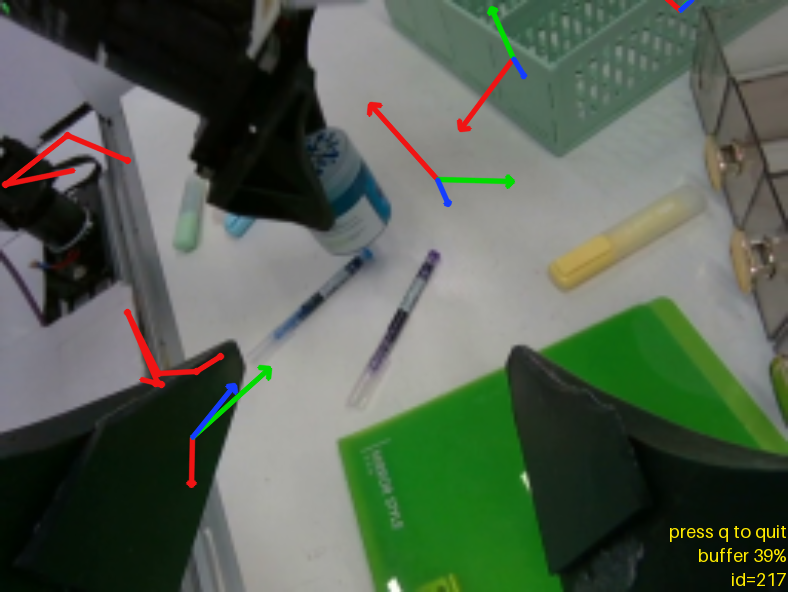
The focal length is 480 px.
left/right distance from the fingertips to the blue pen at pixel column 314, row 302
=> 65 mm left.
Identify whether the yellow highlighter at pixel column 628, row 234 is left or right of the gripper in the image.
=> Right.
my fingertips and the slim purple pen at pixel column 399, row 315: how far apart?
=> 234 mm.
